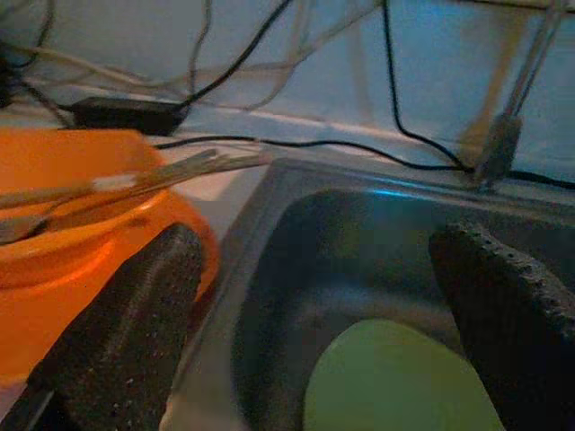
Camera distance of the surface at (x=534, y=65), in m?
0.374 metres

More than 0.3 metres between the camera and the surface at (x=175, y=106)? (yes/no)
Yes

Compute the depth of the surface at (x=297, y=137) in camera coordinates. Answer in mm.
502 millimetres

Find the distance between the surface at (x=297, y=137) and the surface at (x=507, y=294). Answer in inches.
17.7 inches

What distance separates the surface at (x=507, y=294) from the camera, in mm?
71 millimetres

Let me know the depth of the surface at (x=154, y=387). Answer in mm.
70 millimetres

